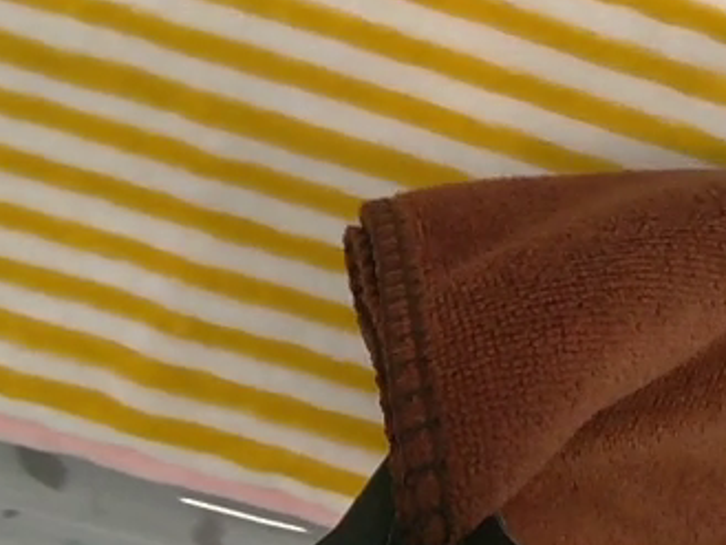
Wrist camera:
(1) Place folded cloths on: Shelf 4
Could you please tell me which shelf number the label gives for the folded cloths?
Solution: The label says the folded cloths go on shelf 4.
(2) Is the yellow-striped towel seen at <93, 124> in excess of 44 cm from the lens? Reply YES or NO.
Solution: NO
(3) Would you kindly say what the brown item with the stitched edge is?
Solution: It appears to be a folded brown cloth or towel.
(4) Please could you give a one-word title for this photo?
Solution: Textiles
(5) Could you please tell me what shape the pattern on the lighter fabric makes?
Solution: The pattern is made of long, roughly parallel stripes.
(6) how far apart the yellow-striped towel seen at <93, 124> and the spot at pixel <111, 411>
(in centimeters) Use a full sentence.
Solution: The direct distance between the yellow-striped towel seen at <93, 124> and the spot at pixel <111, 411> works out to 8.7 cm.
(7) What's the distance to the spot at pixel <190, 111> from the camera position, in centimeters? Use a full sentence.
Solution: Judging by eye, the spot at pixel <190, 111> is 25.4 cm from the camera.
(8) How much is the distance from the spot at pixel <190, 111> to the spot at pixel <62, 29>, in centimeters? Use a full sentence.
Solution: The distance separating the spot at pixel <190, 111> and the spot at pixel <62, 29> is roughly 4.1 cm.
